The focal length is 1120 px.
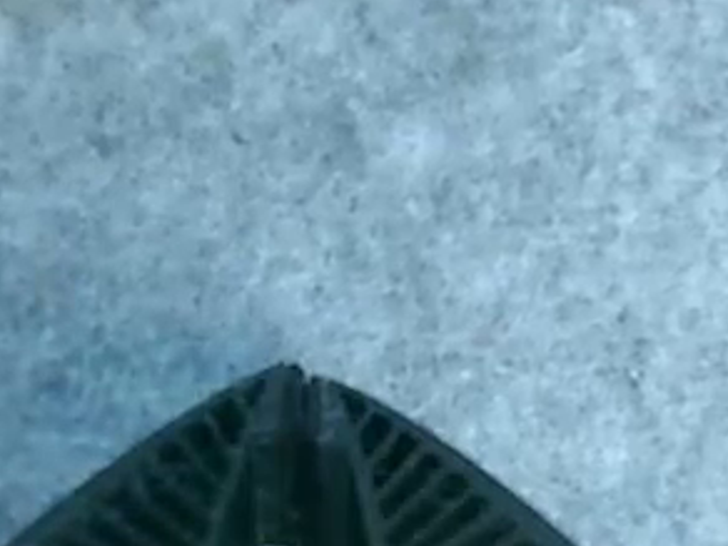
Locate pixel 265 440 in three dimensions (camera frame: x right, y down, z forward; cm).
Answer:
(-1.0, 1.6, 11.0)

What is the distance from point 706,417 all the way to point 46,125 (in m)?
0.083

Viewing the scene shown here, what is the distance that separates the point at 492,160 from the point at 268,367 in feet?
0.116

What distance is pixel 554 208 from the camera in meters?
0.132

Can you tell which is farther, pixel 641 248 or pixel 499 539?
pixel 641 248

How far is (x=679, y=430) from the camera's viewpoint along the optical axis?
0.134m

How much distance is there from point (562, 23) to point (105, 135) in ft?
0.180

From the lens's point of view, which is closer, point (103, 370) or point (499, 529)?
point (499, 529)

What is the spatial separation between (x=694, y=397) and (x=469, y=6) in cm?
5.3

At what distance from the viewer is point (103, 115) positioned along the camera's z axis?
0.415 ft

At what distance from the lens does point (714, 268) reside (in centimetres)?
13.4

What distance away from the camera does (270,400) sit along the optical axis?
0.378ft

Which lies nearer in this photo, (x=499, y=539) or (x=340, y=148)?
(x=499, y=539)

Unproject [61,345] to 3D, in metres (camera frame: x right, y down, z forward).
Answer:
(-0.034, 0.008, 0.126)

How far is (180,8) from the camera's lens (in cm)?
12.7

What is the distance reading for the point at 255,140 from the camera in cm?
12.9

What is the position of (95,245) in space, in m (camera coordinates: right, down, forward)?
(-0.030, -0.003, 0.127)

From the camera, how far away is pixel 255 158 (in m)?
0.129

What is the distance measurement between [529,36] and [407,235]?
0.091 feet

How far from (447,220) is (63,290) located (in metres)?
0.044

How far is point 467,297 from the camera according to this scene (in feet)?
0.431
